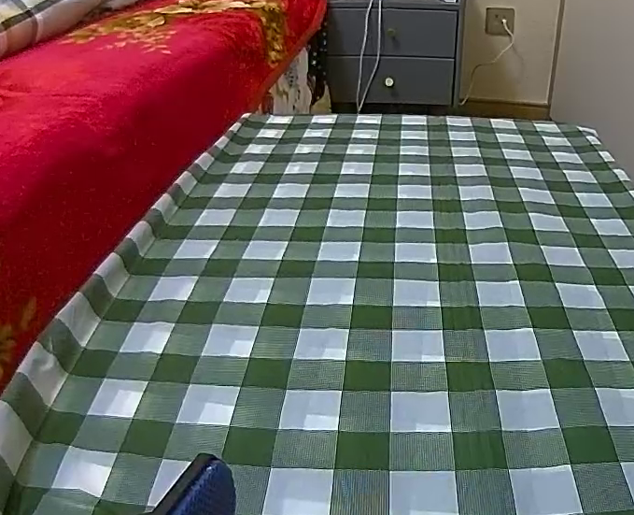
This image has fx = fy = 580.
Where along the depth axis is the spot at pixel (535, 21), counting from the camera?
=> It's roughly 60.8 in from the lens.
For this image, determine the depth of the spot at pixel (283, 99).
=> Approximately 40.3 in.
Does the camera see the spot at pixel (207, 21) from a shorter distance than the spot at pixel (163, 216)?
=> no
